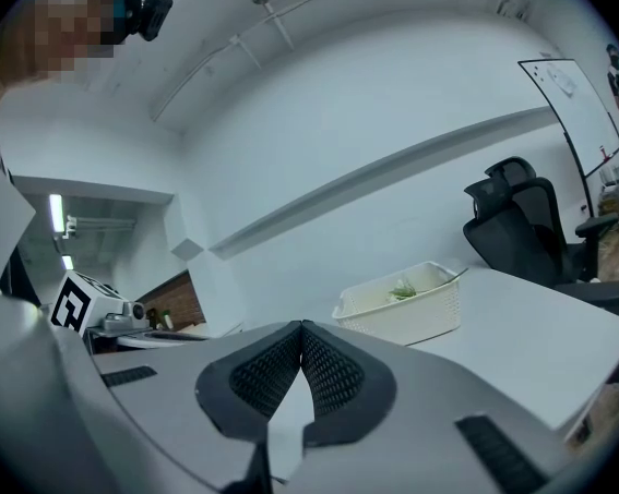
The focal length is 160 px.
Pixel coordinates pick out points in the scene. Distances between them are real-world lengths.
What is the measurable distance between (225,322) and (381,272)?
4.754 feet

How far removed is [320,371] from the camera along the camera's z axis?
0.277ft

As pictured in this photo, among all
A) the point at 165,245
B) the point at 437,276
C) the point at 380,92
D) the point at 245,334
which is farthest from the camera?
the point at 165,245

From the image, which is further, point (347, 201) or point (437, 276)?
point (347, 201)

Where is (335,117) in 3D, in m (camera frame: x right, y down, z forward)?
(0.197, -0.938, 0.990)

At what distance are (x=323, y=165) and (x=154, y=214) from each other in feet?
7.885

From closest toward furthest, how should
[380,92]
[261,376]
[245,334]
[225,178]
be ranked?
1. [261,376]
2. [245,334]
3. [380,92]
4. [225,178]

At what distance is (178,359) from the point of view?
51mm

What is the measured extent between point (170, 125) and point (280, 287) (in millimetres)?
2369

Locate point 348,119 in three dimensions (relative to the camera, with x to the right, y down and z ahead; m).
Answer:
(0.286, -0.901, 0.967)

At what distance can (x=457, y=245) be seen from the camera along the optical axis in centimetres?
95.0

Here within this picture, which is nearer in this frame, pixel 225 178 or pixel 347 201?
pixel 347 201

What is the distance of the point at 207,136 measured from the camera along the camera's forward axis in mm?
1369

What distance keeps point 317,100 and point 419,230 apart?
1.246 meters

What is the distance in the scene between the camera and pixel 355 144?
0.977m

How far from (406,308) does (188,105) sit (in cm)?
258.6

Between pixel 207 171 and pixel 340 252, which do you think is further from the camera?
pixel 207 171

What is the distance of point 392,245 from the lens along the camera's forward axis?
110.1cm

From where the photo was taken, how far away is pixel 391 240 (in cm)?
110.0

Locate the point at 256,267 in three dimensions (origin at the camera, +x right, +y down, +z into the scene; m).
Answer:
(-0.486, 0.193, 1.457)

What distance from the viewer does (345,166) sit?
1.013 metres

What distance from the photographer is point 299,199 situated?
1.154m

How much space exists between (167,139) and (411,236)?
273.2cm
